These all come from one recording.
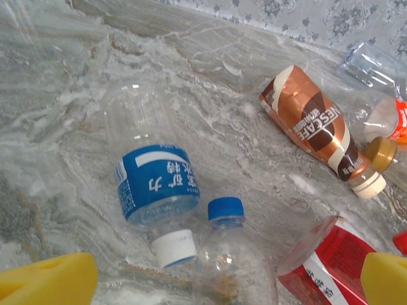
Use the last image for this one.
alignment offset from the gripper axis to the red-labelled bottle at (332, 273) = right: 0.07 m; down: 0.08 m
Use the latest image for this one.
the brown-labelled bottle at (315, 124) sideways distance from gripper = right: 0.09 m
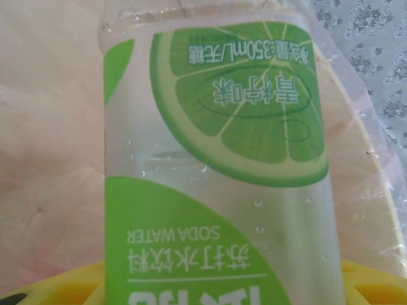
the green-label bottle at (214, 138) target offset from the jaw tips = left: 0.00 m; up: 0.05 m; back: 0.01 m
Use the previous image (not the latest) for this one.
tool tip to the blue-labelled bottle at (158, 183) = 0.12 m
